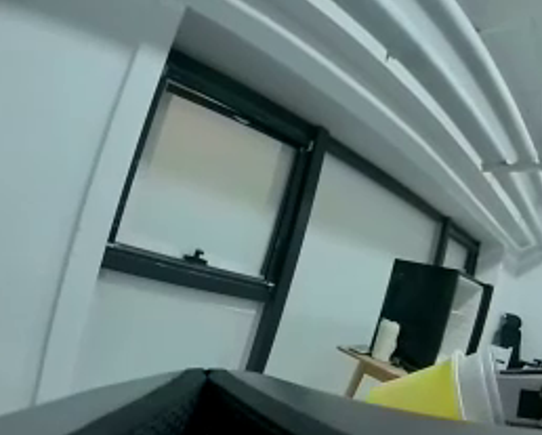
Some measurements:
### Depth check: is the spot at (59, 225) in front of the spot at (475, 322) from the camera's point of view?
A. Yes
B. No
A. Yes

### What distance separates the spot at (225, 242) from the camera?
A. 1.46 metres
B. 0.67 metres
A. 1.46 metres

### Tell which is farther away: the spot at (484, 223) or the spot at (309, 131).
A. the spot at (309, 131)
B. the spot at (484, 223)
B. the spot at (484, 223)

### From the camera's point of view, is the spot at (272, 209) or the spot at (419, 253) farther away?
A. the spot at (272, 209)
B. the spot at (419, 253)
B. the spot at (419, 253)

